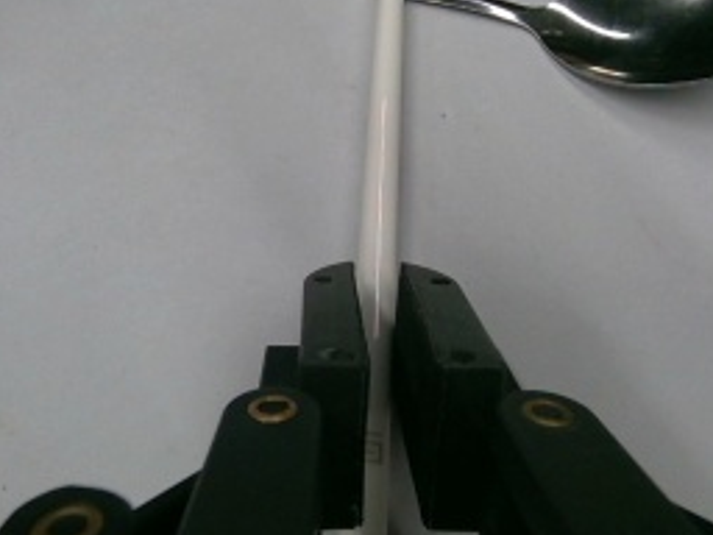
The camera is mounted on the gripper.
[request] Which is farther out, the spot at pixel <380, 193> or the spot at pixel <639, 477>?
[reply] The spot at pixel <380, 193>
[request] camera to the spot at pixel <355, 497> distance pls
[reply] Roughly 7.4 centimeters
[request] What is the distance between the camera and the spot at pixel <566, 358>?
[reply] Roughly 11.2 centimeters
[request] camera to the spot at pixel <664, 196> distance pls
[reply] Roughly 12.7 centimeters
[request] Can you measure the spot at pixel <664, 196> to the spot at pixel <421, 369>?
[reply] Roughly 7.8 centimeters
[request] Between the spot at pixel <421, 369> and the spot at pixel <522, 174>, what's closest to the camera?
[reply] The spot at pixel <421, 369>
[request] Between the spot at pixel <522, 174> and the spot at pixel <639, 477>, how far is it?
[reply] Roughly 8.1 centimeters
